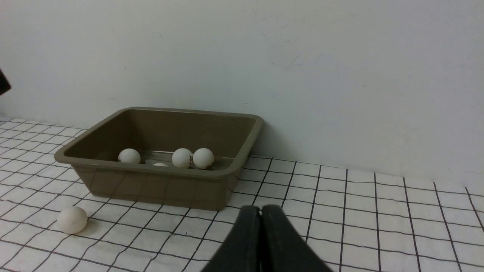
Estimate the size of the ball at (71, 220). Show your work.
Real size: about 3.9 cm
Edges: (67, 208), (76, 232)
Size in the image = sqrt((76 - 67)^2 + (232 - 208)^2) = 26 px
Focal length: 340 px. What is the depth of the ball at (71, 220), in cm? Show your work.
Distance = focal length * real size / size in the image = 340 * 3.9 / 26 = 51.0 cm
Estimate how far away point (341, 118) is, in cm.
60.7
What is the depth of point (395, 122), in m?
0.576
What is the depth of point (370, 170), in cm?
63.4
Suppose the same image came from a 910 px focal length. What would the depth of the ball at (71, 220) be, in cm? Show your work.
Distance = focal length * real size / size in the image = 910 * 3.9 / 26 = 136.5 cm
